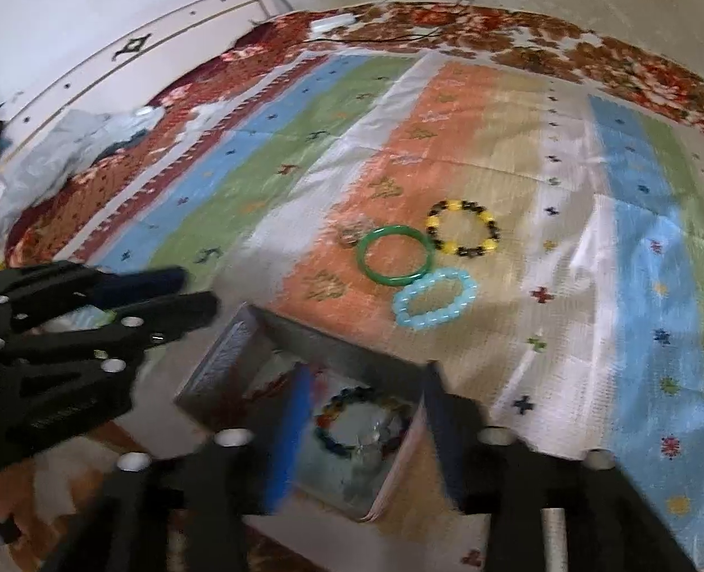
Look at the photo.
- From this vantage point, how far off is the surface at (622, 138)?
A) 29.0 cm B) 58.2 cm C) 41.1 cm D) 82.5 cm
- C
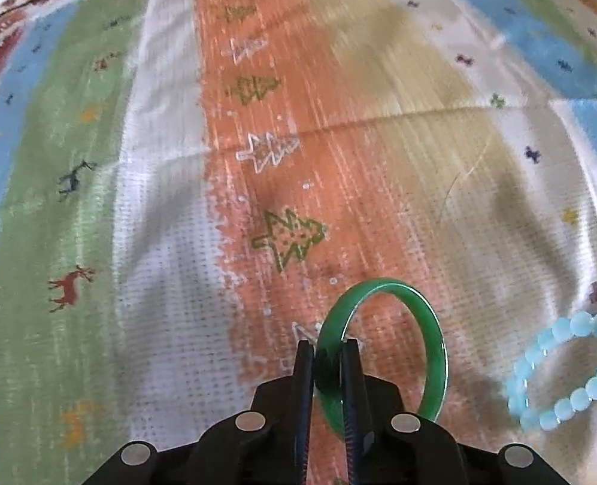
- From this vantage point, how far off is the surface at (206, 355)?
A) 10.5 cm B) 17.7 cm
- B
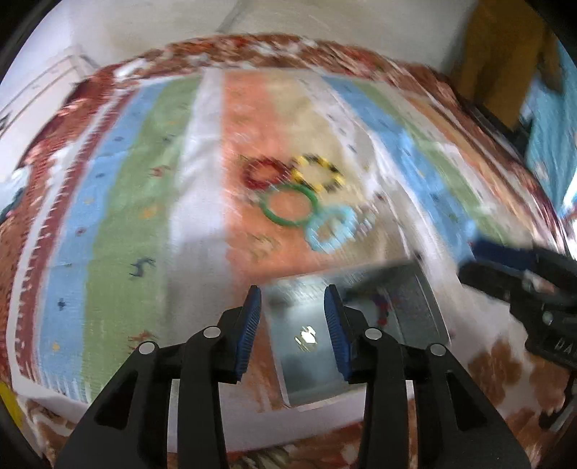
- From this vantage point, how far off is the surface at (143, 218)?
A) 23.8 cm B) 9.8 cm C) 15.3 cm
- A
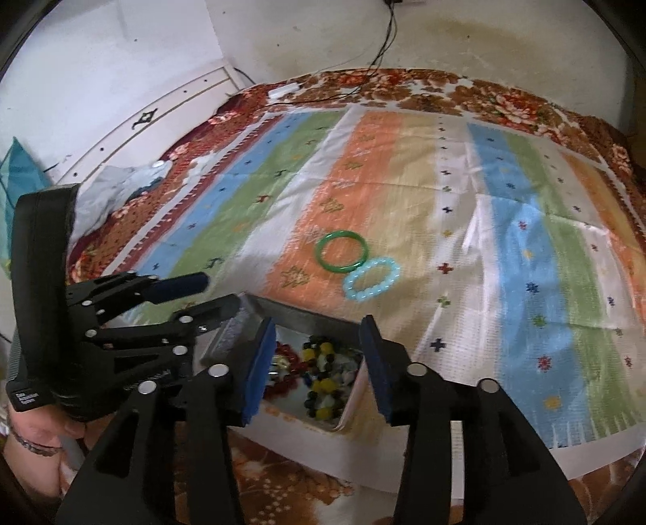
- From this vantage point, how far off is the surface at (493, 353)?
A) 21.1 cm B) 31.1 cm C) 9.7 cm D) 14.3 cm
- A
